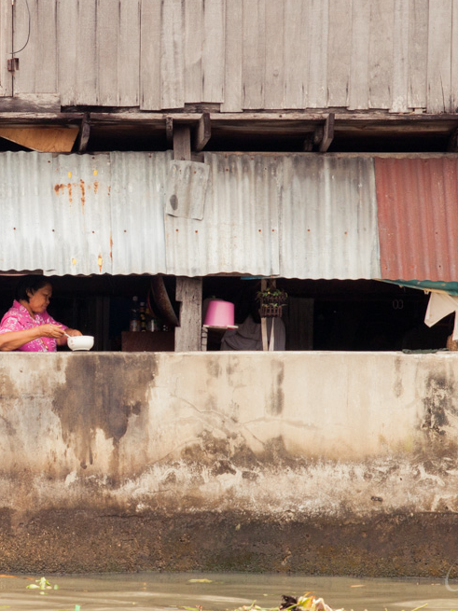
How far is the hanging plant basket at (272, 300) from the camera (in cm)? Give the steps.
Edges: (257, 298), (287, 298)
Real size ≈ 27.1 cm
Size in pixels = 287 − 257 = 30 px
Focal length ≈ 1700 px
Distance from the camera = focal length × real size / size in pixels = 1700 × 27.1 / 30 = 1535.7 cm
